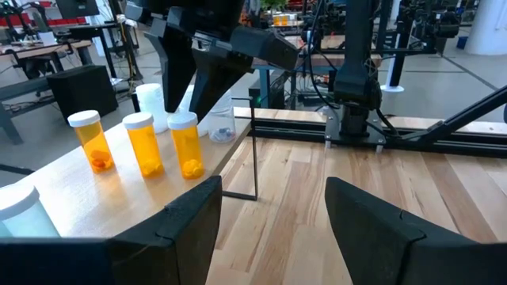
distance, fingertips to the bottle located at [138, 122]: 170 millimeters
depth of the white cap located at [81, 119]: 242 millimeters
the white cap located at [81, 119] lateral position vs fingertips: Left by 175 millimeters
